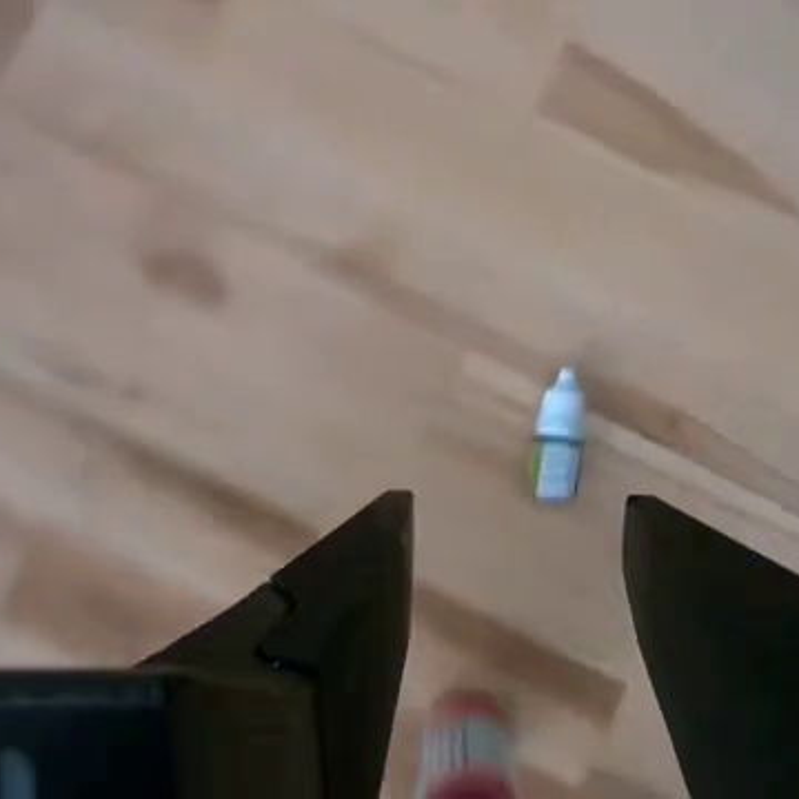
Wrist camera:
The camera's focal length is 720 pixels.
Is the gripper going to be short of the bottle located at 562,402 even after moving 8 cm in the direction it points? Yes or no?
Yes
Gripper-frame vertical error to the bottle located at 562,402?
3.4 cm down
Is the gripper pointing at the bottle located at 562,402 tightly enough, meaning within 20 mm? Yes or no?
No
